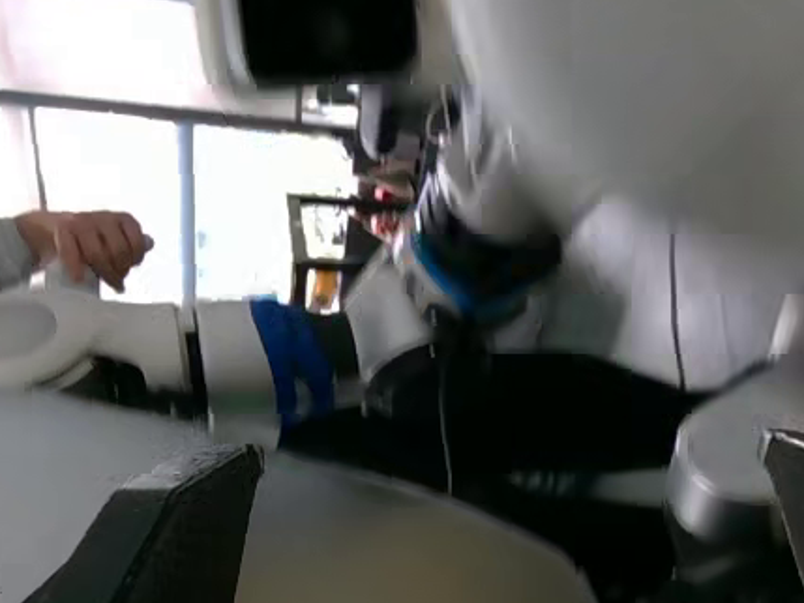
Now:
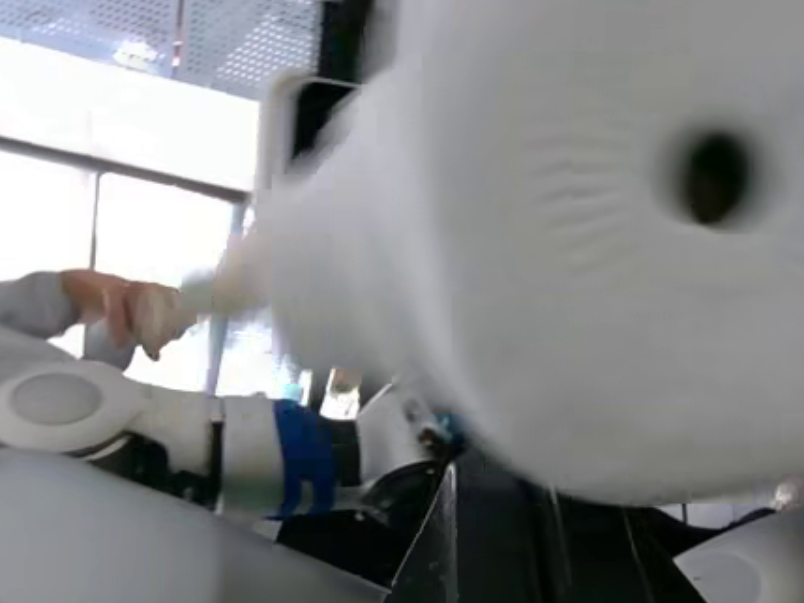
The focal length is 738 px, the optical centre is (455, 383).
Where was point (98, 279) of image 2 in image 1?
[49, 219]
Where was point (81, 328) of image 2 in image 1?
[42, 271]
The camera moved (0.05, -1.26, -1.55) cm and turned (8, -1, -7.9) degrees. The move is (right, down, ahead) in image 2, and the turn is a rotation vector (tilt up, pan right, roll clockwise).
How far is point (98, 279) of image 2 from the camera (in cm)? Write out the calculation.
In image 1: (49, 219)
Lens distortion: small
Without the rotation = (49, 219) rotated by (-8, 1, 7.9) degrees = (94, 274)
Shift in y = 274 - 279 = -5 px, too small to triangulate
Estimated depth ≈ 98.8 cm
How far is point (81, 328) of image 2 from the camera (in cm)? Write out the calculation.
In image 1: (42, 271)
Lens distortion: small
Without the rotation = (42, 271) rotated by (-8, 1, 7.9) degrees = (77, 322)
Shift in y = 322 - 328 = -6 px, too small to triangulate
Estimated depth ≈ 98.3 cm
